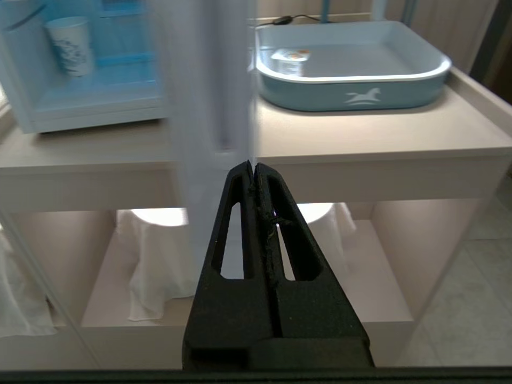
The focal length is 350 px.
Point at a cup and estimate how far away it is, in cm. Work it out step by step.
Pixel: (68, 28)
Edge pixels: (55, 49), (90, 44)
Size in the image = sqrt((90 - 55)**2 + (49 - 44)**2) = 35 px
True size ~ 6.0 cm
Distance = focal length * true size / size in the image = 350 * 6.0 / 35 = 60.0 cm
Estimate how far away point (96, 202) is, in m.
0.57
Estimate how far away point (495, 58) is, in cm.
212.5
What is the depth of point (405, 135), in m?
0.53
